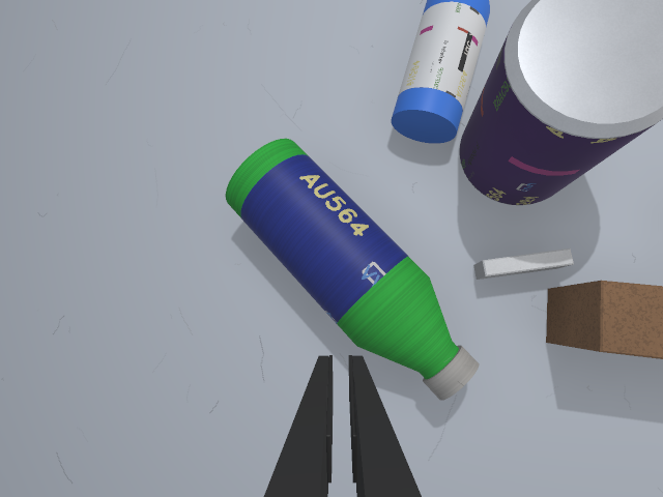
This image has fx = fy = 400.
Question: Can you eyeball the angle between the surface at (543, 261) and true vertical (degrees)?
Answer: 89 degrees

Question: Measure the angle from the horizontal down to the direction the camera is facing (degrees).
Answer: 78 degrees

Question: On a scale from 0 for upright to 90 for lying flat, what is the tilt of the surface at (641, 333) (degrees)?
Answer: 90 degrees

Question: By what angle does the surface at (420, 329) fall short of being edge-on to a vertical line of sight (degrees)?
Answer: 63 degrees

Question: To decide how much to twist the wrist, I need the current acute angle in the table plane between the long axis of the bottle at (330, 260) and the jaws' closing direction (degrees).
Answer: 48 degrees

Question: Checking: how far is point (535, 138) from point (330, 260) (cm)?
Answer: 11.3 centimetres

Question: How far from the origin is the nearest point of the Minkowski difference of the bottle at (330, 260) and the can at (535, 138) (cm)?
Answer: 6.8 centimetres

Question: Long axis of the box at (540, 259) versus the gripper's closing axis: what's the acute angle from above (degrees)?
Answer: 7 degrees

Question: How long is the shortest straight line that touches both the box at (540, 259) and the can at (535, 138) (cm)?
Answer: 3.4 centimetres

